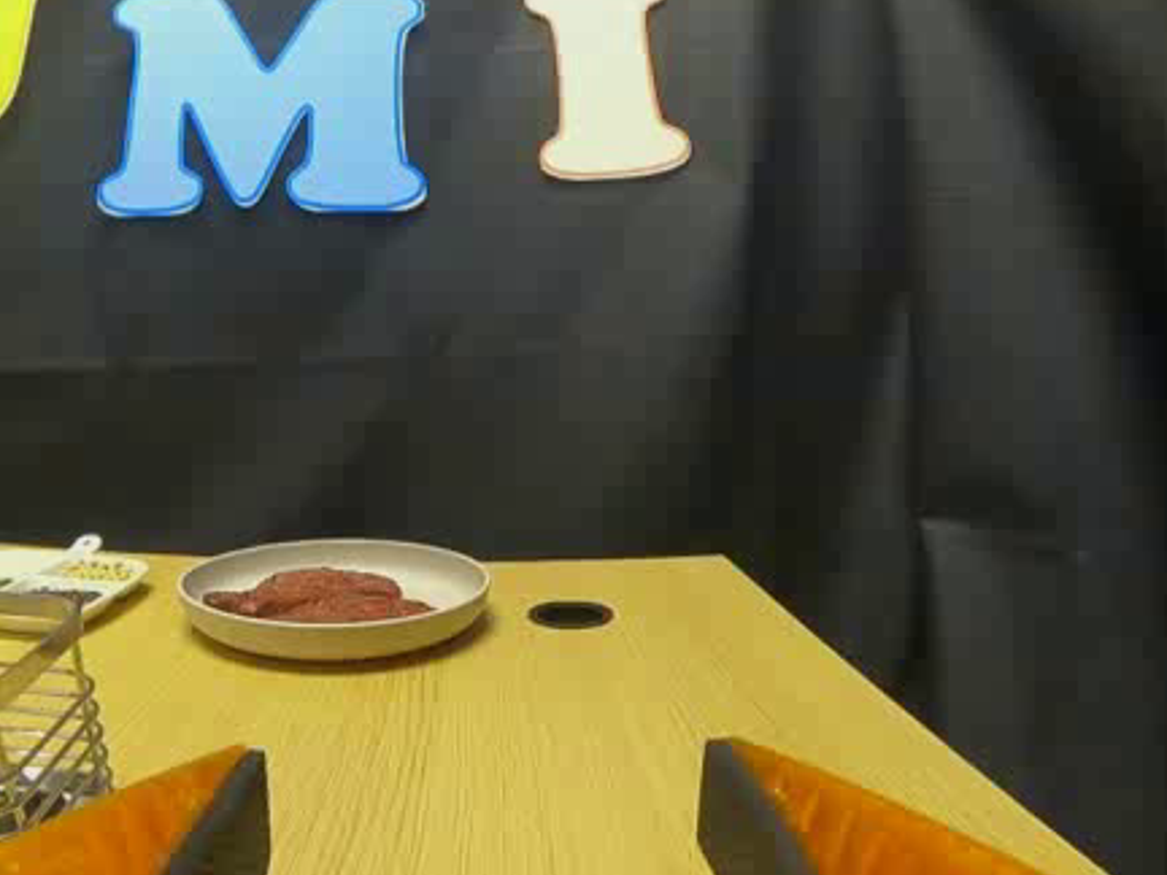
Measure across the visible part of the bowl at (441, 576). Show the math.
Actual size: about 19.1 cm
Edges: (182, 600), (484, 600)
Apparent size = 484 - 182 = 302 px
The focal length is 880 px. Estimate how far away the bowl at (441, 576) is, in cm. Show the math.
Distance from the camera = focal length * actual size / apparent size = 880 * 19.1 / 302 = 55.7 cm
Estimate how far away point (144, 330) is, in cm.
84.3
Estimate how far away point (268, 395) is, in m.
0.857
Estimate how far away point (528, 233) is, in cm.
87.5
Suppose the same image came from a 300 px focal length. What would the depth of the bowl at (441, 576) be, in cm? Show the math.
Distance from the camera = focal length * actual size / apparent size = 300 * 19.1 / 302 = 19.0 cm
